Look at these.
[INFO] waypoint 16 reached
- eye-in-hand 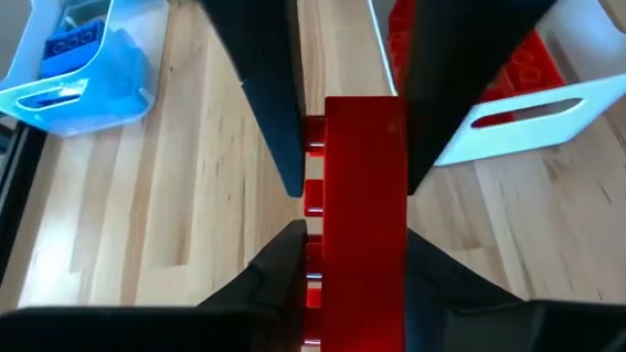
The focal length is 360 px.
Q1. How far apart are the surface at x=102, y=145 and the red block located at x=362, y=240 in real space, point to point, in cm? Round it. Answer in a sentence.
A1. The distance separating the surface at x=102, y=145 and the red block located at x=362, y=240 is roughly 35 cm.

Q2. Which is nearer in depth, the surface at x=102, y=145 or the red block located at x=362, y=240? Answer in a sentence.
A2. For the surface at x=102, y=145 versus the red block located at x=362, y=240, closer to the camera is the red block located at x=362, y=240.

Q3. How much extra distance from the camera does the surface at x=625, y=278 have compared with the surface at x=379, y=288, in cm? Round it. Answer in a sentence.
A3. Taking the surface at x=379, y=288 as the reference, the surface at x=625, y=278 is farther away by 12 cm.

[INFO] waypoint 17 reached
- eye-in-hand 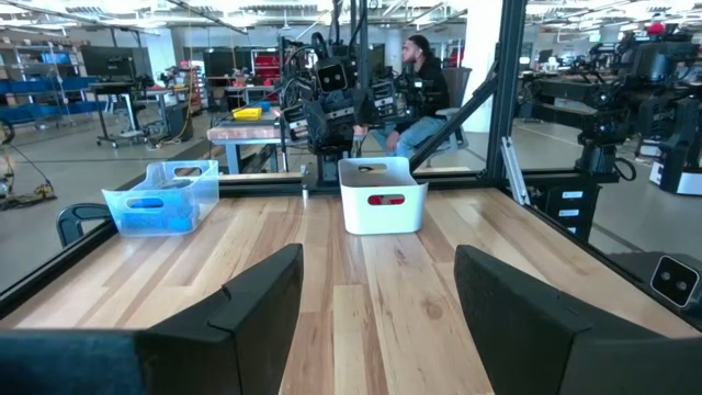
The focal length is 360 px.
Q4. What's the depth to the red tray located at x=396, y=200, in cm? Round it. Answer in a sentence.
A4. The camera sees the red tray located at x=396, y=200 at a depth of 56 cm.

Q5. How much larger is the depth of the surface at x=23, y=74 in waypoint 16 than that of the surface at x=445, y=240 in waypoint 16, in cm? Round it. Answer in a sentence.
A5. Measured from the camera, the surface at x=23, y=74 in waypoint 16 sits behind the surface at x=445, y=240 in waypoint 16 by 12 cm.

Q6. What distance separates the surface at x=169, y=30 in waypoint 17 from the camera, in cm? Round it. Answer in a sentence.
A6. The surface at x=169, y=30 in waypoint 17 is at a depth of 395 cm.

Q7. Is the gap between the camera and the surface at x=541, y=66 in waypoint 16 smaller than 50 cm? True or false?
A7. true

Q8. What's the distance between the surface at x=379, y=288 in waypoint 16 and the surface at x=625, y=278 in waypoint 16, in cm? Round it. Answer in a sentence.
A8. The surface at x=625, y=278 in waypoint 16 lies at a distance from the surface at x=379, y=288 in waypoint 16 of about 20 cm.

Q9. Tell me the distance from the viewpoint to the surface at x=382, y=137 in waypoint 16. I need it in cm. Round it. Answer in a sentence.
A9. In camera coordinates, the surface at x=382, y=137 in waypoint 16 has a depth of 8 cm.

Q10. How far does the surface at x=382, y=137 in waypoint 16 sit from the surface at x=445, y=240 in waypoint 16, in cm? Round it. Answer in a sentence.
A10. distance from the surface at x=445, y=240 in waypoint 16 to the surface at x=382, y=137 in waypoint 16 is roughly 17 cm

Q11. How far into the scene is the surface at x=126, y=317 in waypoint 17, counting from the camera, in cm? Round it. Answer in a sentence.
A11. The camera sees the surface at x=126, y=317 in waypoint 17 at a depth of 38 cm.

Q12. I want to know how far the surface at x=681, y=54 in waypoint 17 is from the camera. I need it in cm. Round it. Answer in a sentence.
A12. Judging by eye, the surface at x=681, y=54 in waypoint 17 is 60 cm from the camera.

